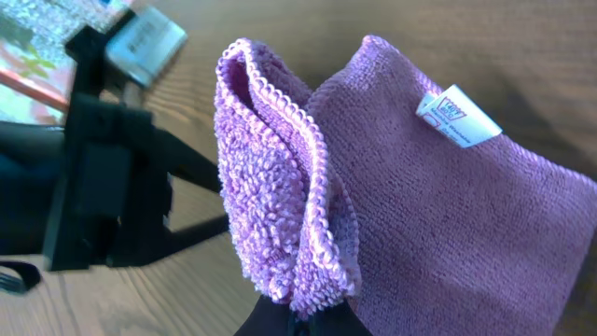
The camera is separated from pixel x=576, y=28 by 7 in.
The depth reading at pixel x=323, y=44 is 11 in.
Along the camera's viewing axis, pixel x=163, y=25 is 6 in out.
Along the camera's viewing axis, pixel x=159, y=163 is 6 in out.
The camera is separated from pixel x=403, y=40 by 9 in.
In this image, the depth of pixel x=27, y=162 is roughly 5 in.
